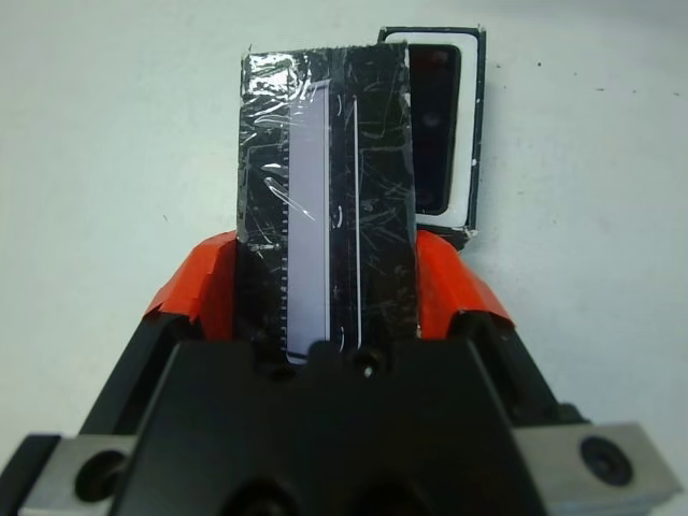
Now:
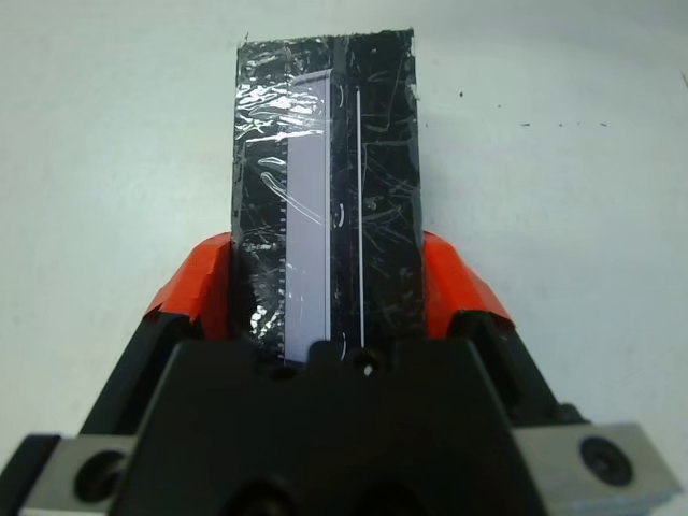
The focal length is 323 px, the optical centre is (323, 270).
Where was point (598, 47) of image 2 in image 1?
[652, 31]
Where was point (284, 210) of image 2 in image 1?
moved
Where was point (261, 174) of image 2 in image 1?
moved
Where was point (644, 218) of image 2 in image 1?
[683, 171]
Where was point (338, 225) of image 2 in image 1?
moved
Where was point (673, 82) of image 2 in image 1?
out of view
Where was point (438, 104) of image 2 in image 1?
[497, 76]
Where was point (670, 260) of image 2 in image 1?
out of view
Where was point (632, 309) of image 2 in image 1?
[662, 243]
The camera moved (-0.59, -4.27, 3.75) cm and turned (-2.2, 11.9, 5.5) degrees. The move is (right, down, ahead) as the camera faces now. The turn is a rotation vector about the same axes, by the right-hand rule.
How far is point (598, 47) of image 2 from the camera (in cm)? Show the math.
In image 1: (652, 31)
Lens distortion: too large to triangulate
Depth by eye ≈ 15.4 cm
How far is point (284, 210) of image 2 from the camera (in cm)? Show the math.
In image 1: it moved, so can't triangulate
Depth by eye ≈ 10.5 cm
